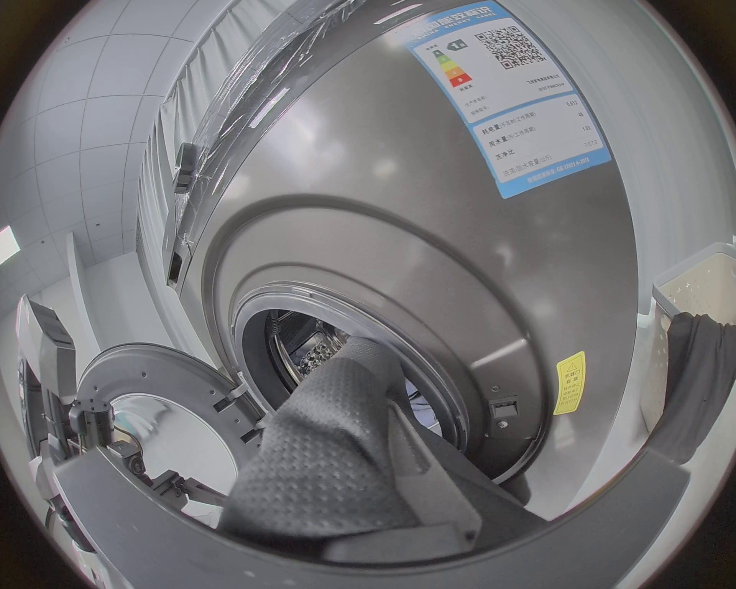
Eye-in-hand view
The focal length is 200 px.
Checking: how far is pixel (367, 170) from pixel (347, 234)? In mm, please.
42 millimetres
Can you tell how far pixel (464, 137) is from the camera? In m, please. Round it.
0.07 metres
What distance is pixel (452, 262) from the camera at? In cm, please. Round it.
10 centimetres
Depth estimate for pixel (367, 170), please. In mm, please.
92 millimetres
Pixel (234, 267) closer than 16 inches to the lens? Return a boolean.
true
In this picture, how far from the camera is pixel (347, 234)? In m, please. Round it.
0.12 metres
